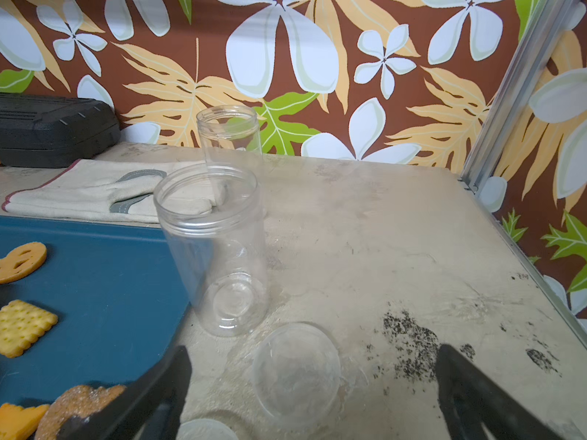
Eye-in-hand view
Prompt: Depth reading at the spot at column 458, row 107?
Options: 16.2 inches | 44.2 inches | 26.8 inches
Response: 16.2 inches

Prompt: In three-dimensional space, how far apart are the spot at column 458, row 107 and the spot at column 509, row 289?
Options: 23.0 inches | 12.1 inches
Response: 12.1 inches

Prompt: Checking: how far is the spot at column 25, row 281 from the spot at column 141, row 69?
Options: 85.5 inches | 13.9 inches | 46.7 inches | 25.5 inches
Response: 13.9 inches

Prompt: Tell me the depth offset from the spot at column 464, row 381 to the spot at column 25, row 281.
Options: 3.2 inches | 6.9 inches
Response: 6.9 inches

